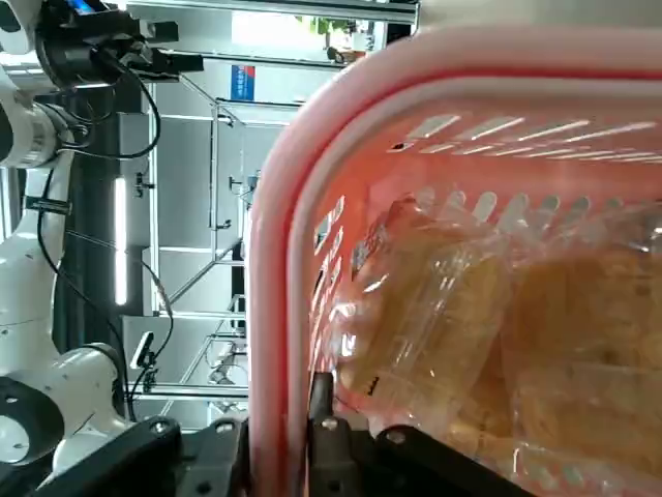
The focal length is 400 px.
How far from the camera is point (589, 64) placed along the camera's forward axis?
77 millimetres

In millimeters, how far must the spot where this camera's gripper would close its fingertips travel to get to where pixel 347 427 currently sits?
50

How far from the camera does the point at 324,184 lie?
88 millimetres

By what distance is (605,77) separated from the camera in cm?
7.8

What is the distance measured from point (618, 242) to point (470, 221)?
0.088 meters

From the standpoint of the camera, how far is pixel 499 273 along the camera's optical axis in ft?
0.825

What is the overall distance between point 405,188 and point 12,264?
488 millimetres

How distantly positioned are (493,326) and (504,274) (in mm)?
33

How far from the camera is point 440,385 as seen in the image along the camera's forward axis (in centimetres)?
23.5

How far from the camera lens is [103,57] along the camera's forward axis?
0.464 m

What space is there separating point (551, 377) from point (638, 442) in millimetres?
49

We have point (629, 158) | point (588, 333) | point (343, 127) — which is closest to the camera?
point (343, 127)

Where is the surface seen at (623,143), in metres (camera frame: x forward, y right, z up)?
(0.126, 0.092, 0.034)

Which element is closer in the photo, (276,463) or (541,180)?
(276,463)

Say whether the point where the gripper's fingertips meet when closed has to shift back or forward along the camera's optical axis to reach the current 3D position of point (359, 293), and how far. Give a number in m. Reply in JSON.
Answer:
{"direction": "forward", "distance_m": 0.098}

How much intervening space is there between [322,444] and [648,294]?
239 mm

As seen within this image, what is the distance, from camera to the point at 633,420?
21.9 centimetres

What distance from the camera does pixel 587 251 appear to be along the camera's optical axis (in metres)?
0.246

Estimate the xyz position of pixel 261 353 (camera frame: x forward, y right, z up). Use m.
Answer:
(0.095, -0.017, -0.025)

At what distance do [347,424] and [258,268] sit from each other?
0.170 ft

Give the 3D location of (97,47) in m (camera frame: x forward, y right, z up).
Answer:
(0.457, -0.270, 0.234)

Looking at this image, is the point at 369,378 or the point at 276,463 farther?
the point at 369,378

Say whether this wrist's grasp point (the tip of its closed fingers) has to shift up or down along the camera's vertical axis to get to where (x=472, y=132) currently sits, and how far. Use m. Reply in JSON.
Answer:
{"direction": "up", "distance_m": 0.092}

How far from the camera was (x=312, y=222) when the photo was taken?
0.297ft

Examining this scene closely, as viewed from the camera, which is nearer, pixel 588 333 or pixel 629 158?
pixel 629 158

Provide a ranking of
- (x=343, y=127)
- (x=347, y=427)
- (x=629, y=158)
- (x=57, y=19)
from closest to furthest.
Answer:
(x=343, y=127) < (x=347, y=427) < (x=629, y=158) < (x=57, y=19)

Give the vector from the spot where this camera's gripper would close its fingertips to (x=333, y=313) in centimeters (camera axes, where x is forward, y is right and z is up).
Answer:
(9.2, 0.9, 1.6)
